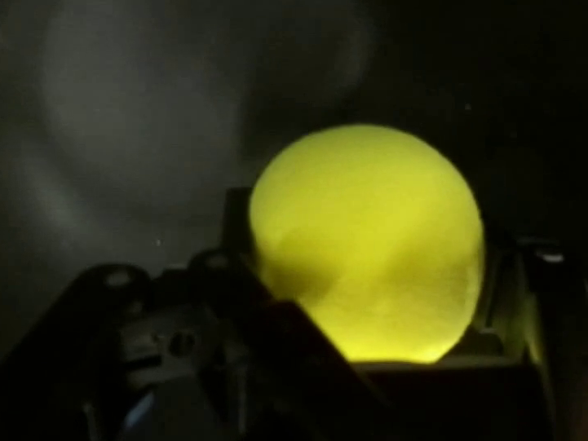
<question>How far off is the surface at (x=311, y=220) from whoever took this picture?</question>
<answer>About 13.5 centimetres from the camera.</answer>
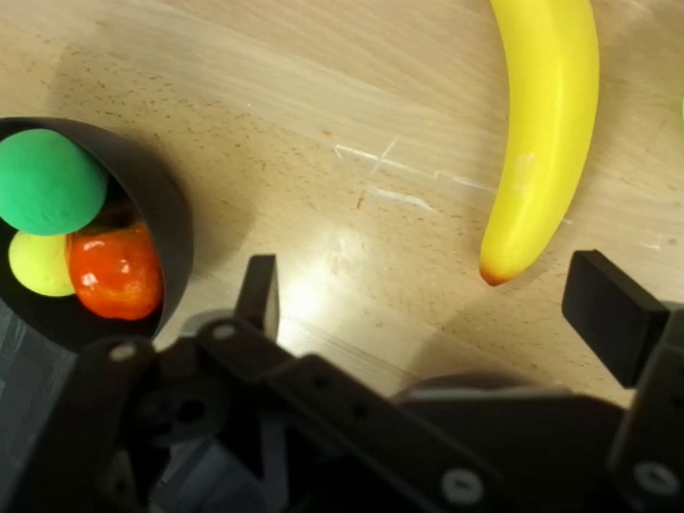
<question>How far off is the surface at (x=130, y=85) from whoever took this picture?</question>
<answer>About 36.6 centimetres from the camera.</answer>
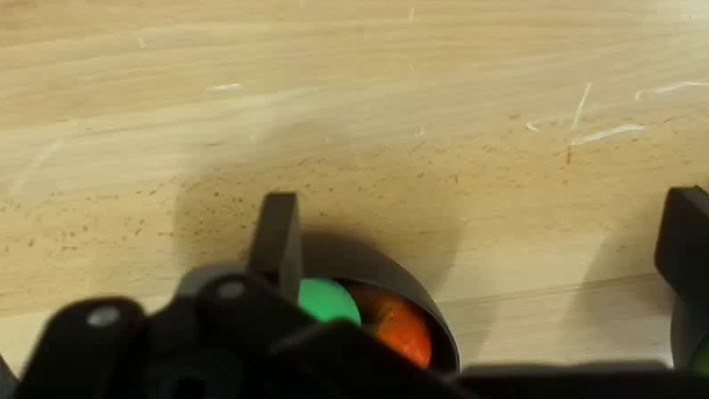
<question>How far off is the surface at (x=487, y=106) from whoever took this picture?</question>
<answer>About 34.2 centimetres from the camera.</answer>
